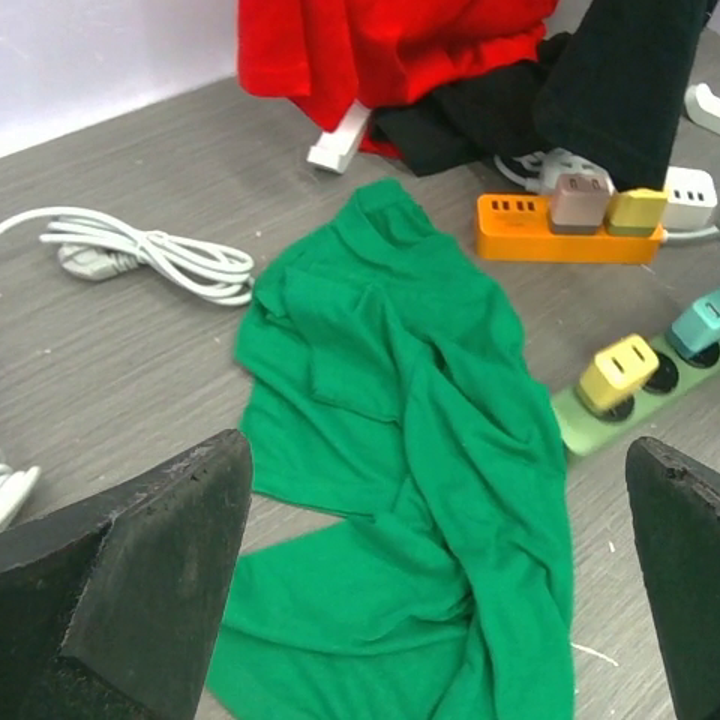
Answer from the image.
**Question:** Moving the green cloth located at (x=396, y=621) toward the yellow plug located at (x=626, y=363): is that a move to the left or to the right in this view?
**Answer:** right

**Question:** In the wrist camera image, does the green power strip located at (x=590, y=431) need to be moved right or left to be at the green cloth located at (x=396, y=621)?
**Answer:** left

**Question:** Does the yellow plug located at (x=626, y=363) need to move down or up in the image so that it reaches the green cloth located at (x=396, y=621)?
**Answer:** down

